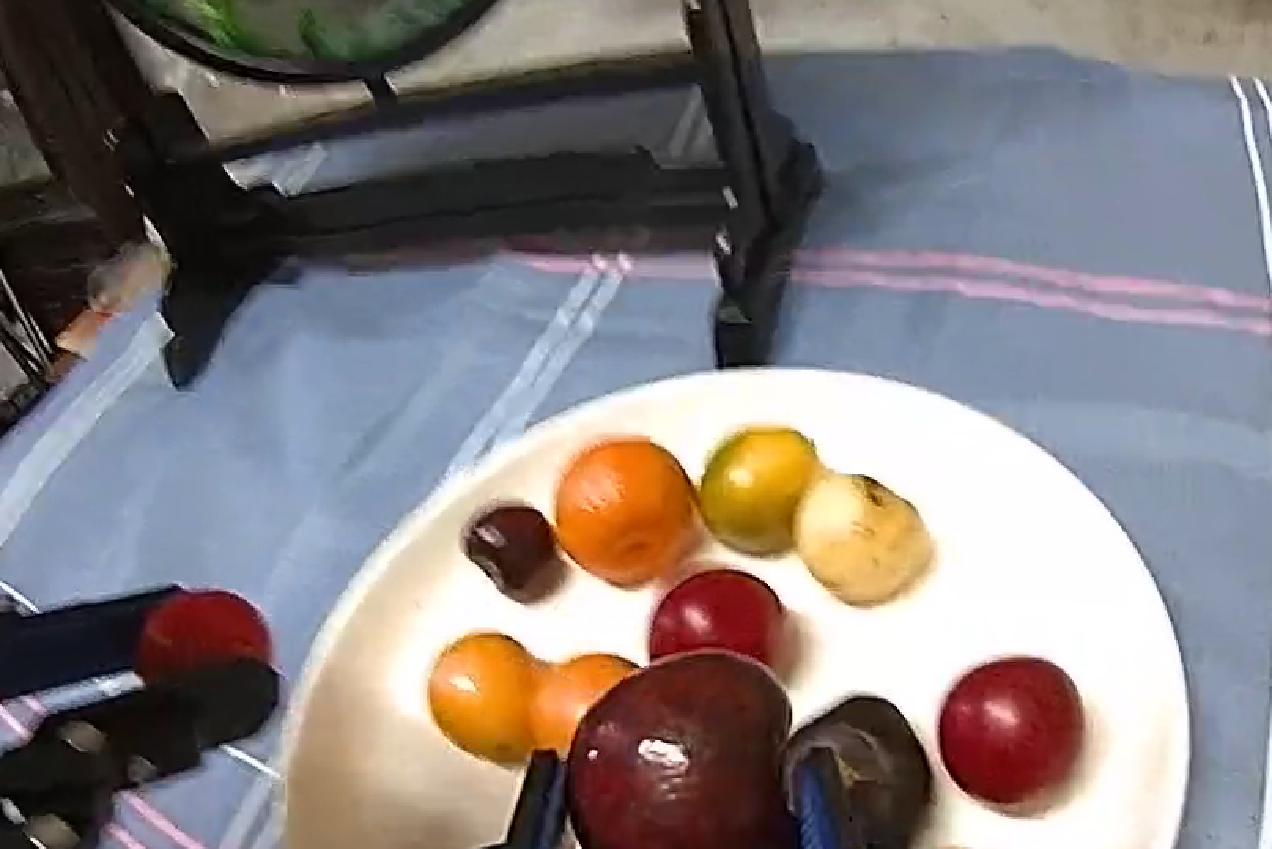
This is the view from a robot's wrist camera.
Operator: What's the grasp width for the large orange at (625, 519)?
A) 4 centimetres
B) 8 centimetres
C) 2 centimetres
Robot: A
Operator: From the camera's point of view, is the apple at (1011, 725) or the large orange at (625, 519) farther away?
A) the large orange
B) the apple
Robot: A
